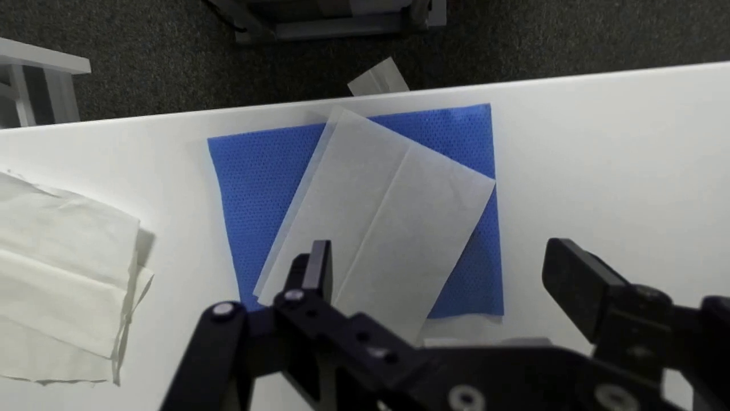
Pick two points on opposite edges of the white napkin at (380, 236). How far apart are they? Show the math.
Real span: about 14.9 cm
Endpoints: (300, 205), (453, 266)
Span in pixels = sqrt((453 - 300)^2 + (266 - 205)^2) = 165 px
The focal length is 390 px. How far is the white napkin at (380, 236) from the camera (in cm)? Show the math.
Distance from the camera = focal length * real span / span in pixels = 390 * 14.9 / 165 = 35.2 cm
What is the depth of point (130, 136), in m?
0.36
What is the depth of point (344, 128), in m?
0.34
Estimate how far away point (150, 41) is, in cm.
122.0
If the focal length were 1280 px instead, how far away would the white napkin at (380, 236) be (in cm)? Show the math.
Distance from the camera = focal length * real span / span in pixels = 1280 * 14.9 / 165 = 115.6 cm
